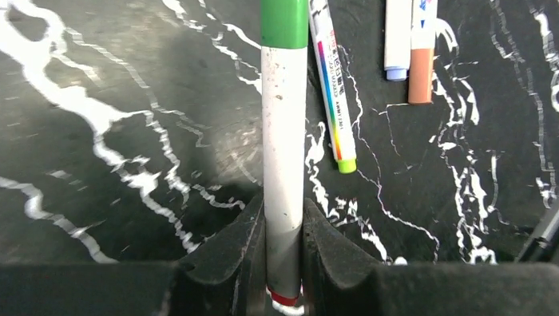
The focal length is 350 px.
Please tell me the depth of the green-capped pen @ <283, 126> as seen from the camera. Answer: Approx. 101 mm.
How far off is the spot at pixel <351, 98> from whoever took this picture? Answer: Approx. 180 mm.
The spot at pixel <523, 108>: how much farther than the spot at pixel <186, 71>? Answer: Approx. 117 mm.
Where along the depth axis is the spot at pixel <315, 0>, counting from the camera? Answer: Approx. 156 mm.
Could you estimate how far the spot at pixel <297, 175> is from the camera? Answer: Approx. 108 mm.
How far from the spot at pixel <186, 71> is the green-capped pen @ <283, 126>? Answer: Approx. 60 mm.
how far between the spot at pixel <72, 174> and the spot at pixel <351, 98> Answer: Approx. 130 mm.
